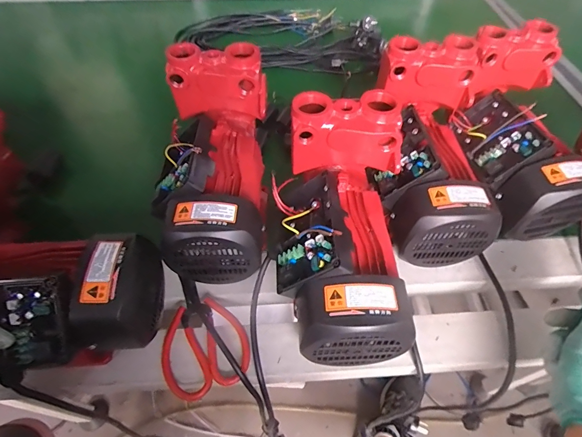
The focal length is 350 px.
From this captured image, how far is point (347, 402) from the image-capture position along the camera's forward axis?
1022mm

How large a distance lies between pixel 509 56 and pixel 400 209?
0.856ft

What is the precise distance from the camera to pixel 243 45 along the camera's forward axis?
42.5 centimetres

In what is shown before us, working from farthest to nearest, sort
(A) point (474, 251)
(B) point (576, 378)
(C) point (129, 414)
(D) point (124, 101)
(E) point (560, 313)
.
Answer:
(C) point (129, 414)
(D) point (124, 101)
(A) point (474, 251)
(E) point (560, 313)
(B) point (576, 378)

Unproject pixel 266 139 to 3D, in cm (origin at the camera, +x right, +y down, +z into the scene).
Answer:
(-4.3, -14.0, 61.1)

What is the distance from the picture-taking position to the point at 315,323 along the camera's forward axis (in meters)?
0.322

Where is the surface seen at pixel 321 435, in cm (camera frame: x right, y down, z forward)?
(8.7, 61.5, 97.9)

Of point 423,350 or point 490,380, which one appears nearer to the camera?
point 423,350

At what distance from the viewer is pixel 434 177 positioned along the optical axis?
403 millimetres

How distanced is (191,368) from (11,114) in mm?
394

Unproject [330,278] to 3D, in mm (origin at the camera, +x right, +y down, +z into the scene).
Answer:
(38, 58, 334)

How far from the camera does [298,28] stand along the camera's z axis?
0.867m

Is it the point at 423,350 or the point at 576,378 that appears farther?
the point at 423,350

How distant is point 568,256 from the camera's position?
494 millimetres

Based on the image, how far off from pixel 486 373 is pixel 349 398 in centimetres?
41.1

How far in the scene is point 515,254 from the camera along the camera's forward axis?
0.487m

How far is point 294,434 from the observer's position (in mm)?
980

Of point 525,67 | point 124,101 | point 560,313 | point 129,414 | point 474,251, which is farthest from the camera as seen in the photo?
point 129,414

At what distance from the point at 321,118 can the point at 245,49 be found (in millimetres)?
154

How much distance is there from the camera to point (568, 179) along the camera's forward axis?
416mm

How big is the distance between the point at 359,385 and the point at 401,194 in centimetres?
82.1

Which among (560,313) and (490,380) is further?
(490,380)

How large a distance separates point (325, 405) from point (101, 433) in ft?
2.091
